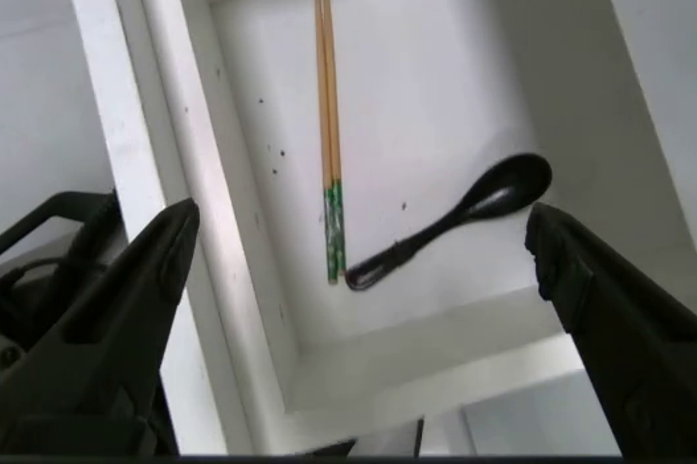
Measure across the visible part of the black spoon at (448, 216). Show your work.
Physical span ≈ 17.4 cm
Opposite edges: (347, 269), (549, 165)
Span in pixels = √((549 − 347)² + (269 − 165)²) = 227 px
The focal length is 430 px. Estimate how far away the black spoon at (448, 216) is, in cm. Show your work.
Distance = focal length × physical span / span in pixels = 430 × 17.4 / 227 = 33.0 cm
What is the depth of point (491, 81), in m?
0.346
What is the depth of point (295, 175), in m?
0.350
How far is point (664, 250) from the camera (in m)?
0.328
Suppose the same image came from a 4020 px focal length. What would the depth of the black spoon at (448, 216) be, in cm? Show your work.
Distance = focal length × physical span / span in pixels = 4020 × 17.4 / 227 = 308.1 cm
